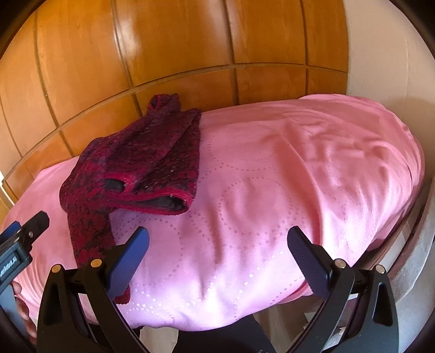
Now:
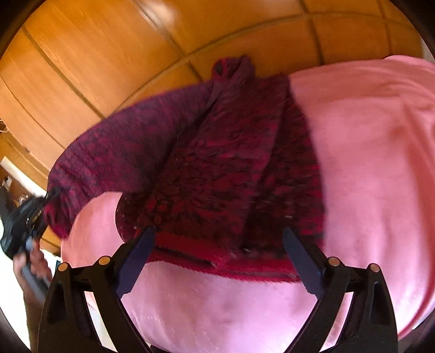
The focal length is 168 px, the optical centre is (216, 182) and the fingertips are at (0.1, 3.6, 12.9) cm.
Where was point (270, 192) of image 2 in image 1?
[166, 165]
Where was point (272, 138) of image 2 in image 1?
[173, 141]
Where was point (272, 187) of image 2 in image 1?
[167, 163]
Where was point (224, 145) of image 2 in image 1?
[143, 145]
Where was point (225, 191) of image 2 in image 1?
[138, 159]
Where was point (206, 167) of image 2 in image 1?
[130, 152]
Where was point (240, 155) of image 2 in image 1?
[151, 148]
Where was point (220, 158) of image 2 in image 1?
[139, 149]
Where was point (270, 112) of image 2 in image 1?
[178, 129]
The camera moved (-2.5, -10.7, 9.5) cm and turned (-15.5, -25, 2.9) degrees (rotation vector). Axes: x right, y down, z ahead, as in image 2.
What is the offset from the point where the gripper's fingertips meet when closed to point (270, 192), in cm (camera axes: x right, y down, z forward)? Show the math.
In image 1: (166, 165)
Lens distortion: small
With the camera's turn undone = (166, 165) rotated by (15.5, 25, -2.9) degrees = (239, 118)
Disparity in y = 118 − 192 = -74 px
Pixels from centre = 118 − 182 = -64 px
Depth = (focal length × move down − pixels from centre × move ahead) ÷ disparity = (168 × (-10.7) − (-64) × 9.5) ÷ (-74) = (-1797.6 − (-608)) ÷ (-74) = -1189.6 ÷ (-74) = 16.1 cm
Right of the camera ≈ 5.4 cm
Down from the camera ≈ 1.0 cm
From the fingertips = (right, down, depth) − fingertips = (5.4, 1.0, 16.1) − (0.1, 3.6, 12.9) = (5.3, -2.6, 3.2) cm
Between the fingers? no
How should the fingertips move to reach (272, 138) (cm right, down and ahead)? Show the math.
In image 1: (173, 141)
Lens distortion: small
With the camera's turn undone = (173, 141) rotated by (15.5, 25, -2.9) degrees = (244, 89)
Disparity in y = 89 − 138 = -49 px
Pixels from centre = 89 − 182 = -93 px
Depth = (focal length × move down − pixels from centre × move ahead) ÷ disparity = (168 × (-10.7) − (-93) × 9.5) ÷ (-49) = (-1797.6 − (-883.5)) ÷ (-49) = -914.1 ÷ (-49) = 18.7 cm
Right of the camera ≈ 6.6 cm
Down from the camera ≈ -5.2 cm
From the fingertips = (right, down, depth) − fingertips = (6.6, -5.2, 18.7) − (0.1, 3.6, 12.9) = (6.5, -8.8, 5.8) cm
Between the fingers? no
